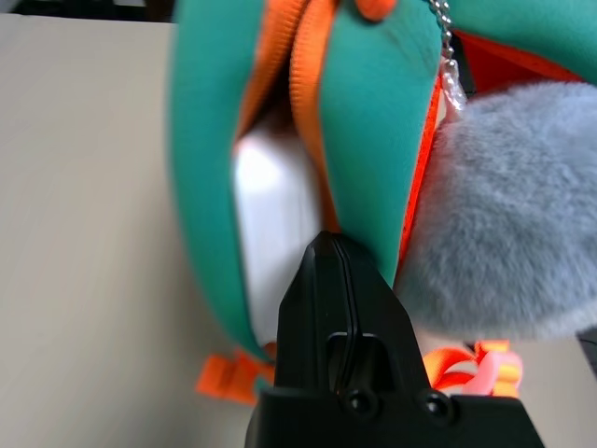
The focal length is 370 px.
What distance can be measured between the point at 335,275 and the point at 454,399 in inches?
1.58

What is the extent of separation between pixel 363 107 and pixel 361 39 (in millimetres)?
15

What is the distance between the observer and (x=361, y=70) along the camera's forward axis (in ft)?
0.280

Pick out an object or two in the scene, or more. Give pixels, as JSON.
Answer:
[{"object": "white pencil case", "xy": [274, 210]}]

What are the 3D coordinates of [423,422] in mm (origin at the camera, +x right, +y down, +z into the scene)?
(20, 32, 59)

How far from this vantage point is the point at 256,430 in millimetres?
59

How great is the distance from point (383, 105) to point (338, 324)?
5.2cm

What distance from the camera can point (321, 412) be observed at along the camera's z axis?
5.9cm

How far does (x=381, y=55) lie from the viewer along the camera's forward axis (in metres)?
0.085

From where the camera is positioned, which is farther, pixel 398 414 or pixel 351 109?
pixel 351 109

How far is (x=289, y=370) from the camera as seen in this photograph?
74 millimetres

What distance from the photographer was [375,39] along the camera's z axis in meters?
0.085

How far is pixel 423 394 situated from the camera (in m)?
0.063

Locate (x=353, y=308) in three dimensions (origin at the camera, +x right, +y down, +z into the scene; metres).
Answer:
(0.013, 0.019, 0.086)

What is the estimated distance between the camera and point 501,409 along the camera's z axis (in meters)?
0.063

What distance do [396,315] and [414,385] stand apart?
0.68 inches
